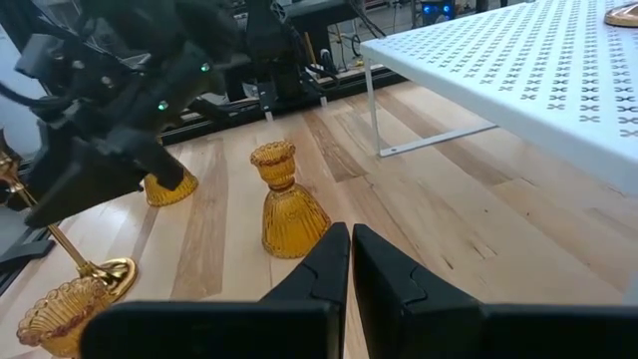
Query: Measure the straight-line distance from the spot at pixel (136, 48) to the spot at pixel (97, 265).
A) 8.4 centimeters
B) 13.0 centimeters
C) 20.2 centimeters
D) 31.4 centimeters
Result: C) 20.2 centimeters
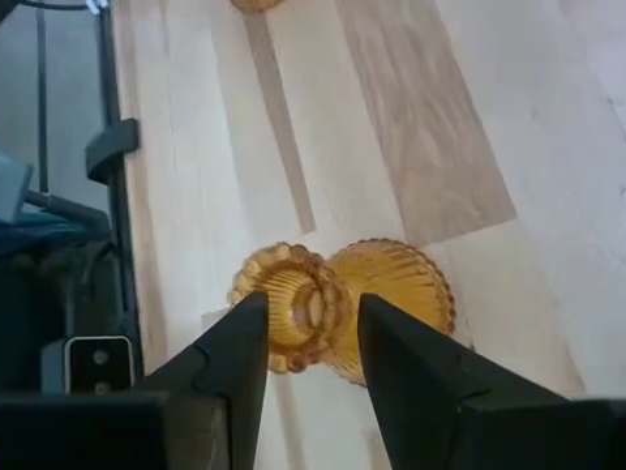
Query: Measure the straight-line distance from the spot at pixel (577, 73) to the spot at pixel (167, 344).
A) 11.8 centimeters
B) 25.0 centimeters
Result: B) 25.0 centimeters
